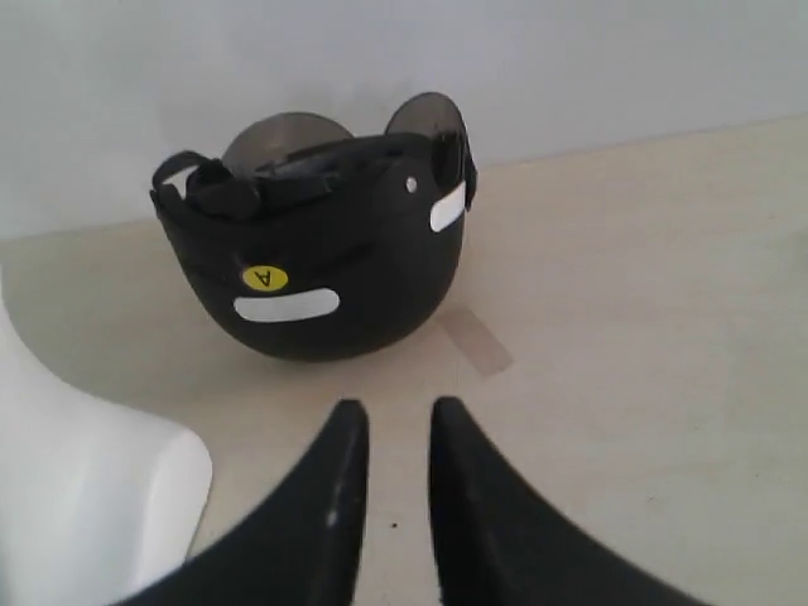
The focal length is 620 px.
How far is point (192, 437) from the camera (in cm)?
41.3
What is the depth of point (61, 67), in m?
0.639
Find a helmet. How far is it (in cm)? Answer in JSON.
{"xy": [322, 270], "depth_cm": 36.1}
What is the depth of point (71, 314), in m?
0.641
